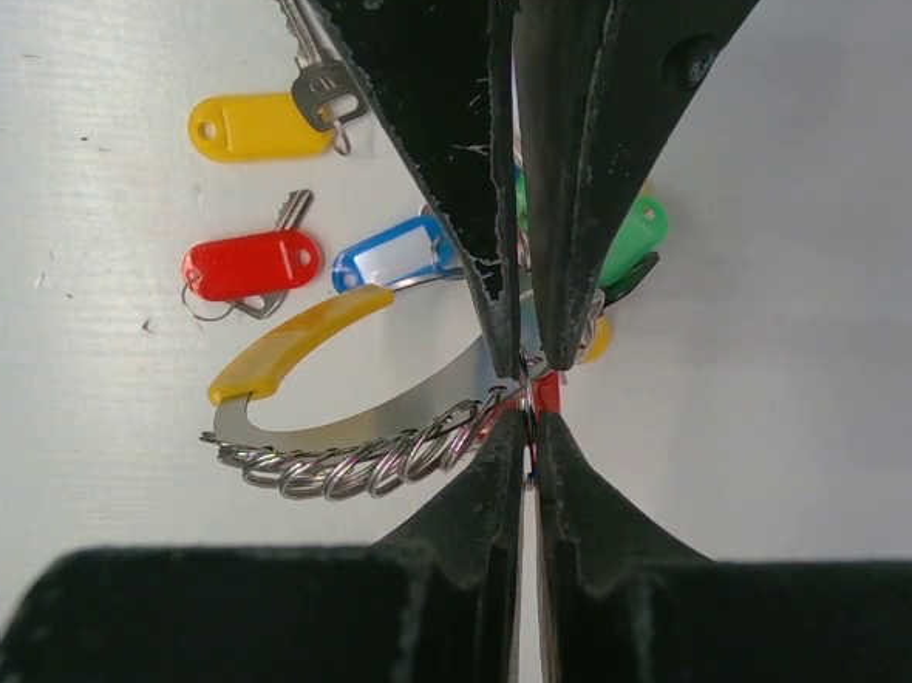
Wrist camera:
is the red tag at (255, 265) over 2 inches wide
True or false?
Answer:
false
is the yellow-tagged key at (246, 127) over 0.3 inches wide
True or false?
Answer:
true
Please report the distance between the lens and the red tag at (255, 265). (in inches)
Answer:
9.6 inches
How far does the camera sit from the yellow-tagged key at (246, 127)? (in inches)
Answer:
9.1 inches
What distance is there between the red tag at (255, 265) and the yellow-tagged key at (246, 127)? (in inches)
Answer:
1.9 inches
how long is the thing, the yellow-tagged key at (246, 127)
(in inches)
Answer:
1.6 inches
